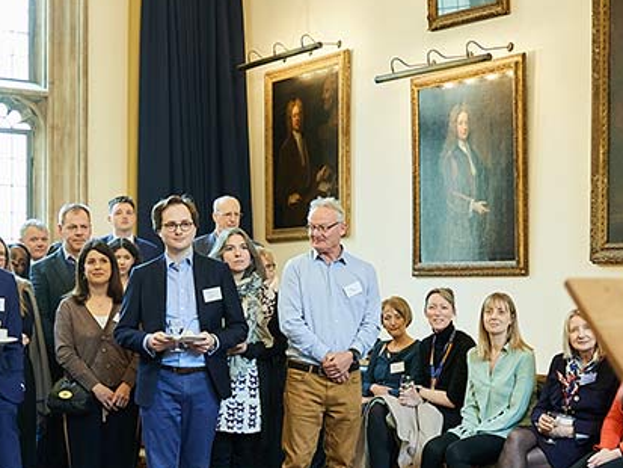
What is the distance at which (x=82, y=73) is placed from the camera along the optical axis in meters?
11.5

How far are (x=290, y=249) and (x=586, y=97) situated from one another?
3883 millimetres

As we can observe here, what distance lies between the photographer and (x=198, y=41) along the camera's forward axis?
11.7 meters

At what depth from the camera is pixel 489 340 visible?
648cm

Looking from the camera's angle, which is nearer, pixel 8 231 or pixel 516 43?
pixel 516 43

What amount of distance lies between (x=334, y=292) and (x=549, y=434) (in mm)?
1343

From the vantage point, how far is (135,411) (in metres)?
6.57

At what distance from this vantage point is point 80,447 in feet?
21.1

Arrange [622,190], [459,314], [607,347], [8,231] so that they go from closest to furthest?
[607,347], [622,190], [459,314], [8,231]

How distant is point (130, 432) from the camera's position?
654cm

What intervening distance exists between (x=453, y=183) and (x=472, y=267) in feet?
2.30

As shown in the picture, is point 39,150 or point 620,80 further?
point 39,150

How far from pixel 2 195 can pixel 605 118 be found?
6.09 m

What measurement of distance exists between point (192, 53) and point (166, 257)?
608 cm

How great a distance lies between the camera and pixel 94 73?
11.6 metres

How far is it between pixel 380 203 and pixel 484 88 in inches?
62.0

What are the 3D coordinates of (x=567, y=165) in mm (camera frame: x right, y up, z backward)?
(1818, 485, -8283)

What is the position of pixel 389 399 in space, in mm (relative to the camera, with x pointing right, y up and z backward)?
(468, -985, -6947)

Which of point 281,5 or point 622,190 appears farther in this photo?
point 281,5

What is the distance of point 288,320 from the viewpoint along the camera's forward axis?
614 centimetres

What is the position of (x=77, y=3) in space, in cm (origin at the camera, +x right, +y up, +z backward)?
(-225, 221, -1148)

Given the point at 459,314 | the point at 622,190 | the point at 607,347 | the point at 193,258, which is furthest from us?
the point at 459,314

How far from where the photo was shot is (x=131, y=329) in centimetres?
571
